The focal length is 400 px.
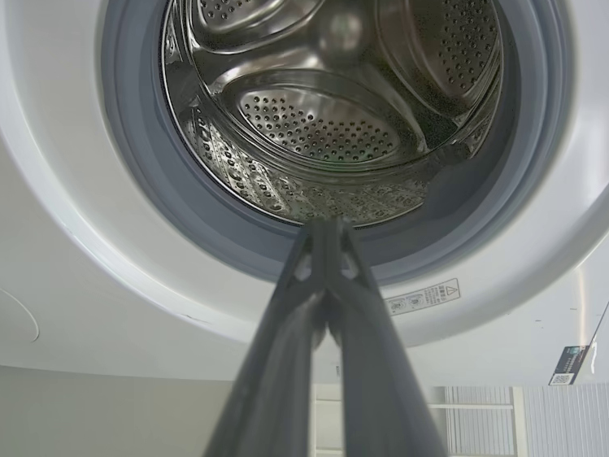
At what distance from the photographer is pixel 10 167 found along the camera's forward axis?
346mm

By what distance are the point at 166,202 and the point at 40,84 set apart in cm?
13.2

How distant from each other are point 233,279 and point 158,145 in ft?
0.49

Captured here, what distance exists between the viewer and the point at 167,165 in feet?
1.19

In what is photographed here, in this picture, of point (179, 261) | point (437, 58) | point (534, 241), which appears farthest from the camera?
point (437, 58)

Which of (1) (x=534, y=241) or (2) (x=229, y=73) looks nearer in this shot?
(1) (x=534, y=241)

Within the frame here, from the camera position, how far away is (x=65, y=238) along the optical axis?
38.7 centimetres

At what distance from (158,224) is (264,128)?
1.276 feet

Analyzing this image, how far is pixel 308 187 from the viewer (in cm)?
73.0

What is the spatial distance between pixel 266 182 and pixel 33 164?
38.7 cm

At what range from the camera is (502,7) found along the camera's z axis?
9.45 inches

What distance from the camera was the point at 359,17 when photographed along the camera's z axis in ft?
1.95

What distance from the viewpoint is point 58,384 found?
0.69 m

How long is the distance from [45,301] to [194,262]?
177 millimetres

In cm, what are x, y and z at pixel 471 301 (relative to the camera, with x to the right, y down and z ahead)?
(16.3, 7.2, 38.8)

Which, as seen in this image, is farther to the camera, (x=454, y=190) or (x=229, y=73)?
(x=229, y=73)

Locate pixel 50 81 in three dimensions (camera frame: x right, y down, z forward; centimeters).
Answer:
(-19.9, -11.5, 31.8)

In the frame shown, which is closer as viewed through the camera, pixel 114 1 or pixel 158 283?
pixel 114 1

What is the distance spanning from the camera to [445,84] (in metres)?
0.62

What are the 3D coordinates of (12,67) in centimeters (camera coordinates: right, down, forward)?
(-22.6, -12.4, 31.3)

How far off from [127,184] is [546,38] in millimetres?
351

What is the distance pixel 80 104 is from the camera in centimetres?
32.7

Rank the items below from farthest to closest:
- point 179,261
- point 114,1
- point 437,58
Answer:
point 437,58 > point 179,261 > point 114,1
